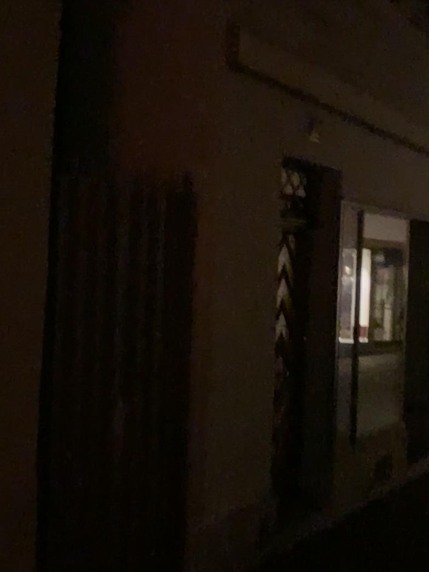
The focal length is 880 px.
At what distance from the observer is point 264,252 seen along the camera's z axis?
4.98 metres

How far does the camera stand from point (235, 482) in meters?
4.94

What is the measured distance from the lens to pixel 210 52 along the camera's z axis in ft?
15.2

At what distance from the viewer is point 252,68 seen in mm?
4714

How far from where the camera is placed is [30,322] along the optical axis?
3504mm

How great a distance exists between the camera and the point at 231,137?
471 centimetres

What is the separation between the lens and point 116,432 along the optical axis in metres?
4.16

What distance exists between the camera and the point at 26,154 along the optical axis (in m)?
3.42

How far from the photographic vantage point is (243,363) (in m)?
4.94
